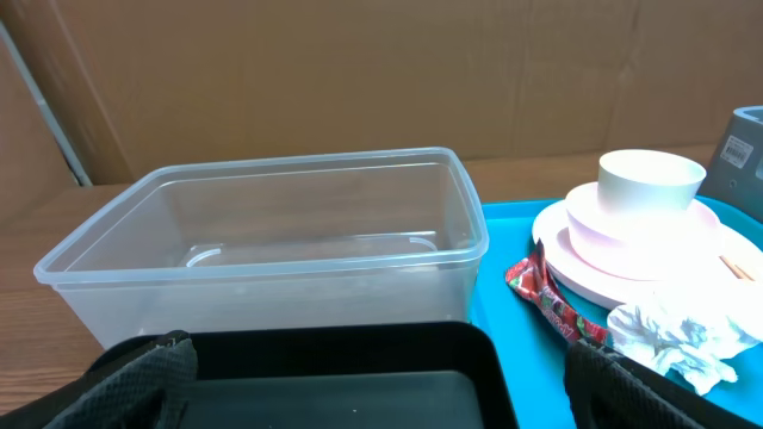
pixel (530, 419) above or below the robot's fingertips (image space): below
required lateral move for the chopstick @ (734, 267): right
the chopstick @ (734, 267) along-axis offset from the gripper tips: 18.4cm
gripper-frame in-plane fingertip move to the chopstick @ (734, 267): right 27.8cm, down 9.8cm
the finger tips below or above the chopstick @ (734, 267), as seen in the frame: below
